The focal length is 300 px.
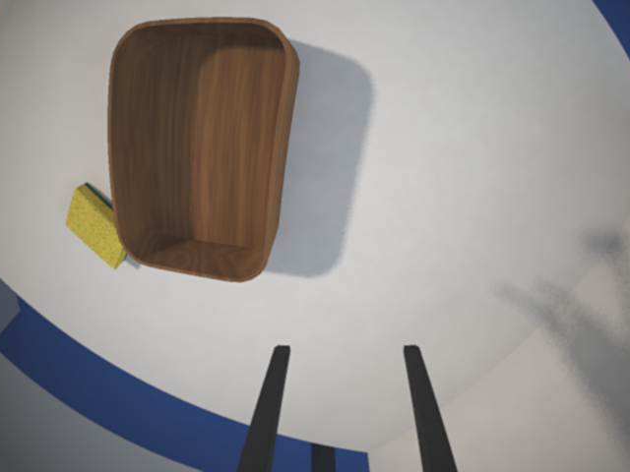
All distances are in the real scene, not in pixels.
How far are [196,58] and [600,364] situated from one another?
0.599 m

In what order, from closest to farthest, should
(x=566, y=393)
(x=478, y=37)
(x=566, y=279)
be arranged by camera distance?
(x=478, y=37), (x=566, y=393), (x=566, y=279)

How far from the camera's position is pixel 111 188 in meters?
0.225

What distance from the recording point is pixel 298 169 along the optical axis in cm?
27.7

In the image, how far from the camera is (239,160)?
272mm

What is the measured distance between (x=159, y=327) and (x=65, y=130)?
298 mm

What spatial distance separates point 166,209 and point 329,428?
1.605 ft

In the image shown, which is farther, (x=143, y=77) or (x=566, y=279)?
(x=566, y=279)

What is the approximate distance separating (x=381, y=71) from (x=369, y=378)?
0.413m

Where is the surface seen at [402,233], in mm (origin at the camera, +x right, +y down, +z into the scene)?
(92, -3, 304)

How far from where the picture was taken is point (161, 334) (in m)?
0.392

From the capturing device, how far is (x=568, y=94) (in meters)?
0.217

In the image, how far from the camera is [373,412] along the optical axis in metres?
0.470

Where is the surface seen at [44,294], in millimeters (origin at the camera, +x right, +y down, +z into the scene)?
(-499, 104, 380)

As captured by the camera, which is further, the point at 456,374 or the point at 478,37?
the point at 456,374

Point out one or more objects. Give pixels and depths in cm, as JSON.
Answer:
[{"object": "sponge", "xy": [94, 224], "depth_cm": 28.4}, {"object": "bin", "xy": [200, 143], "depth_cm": 26.4}]

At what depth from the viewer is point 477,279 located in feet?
1.080

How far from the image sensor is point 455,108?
24.2 cm
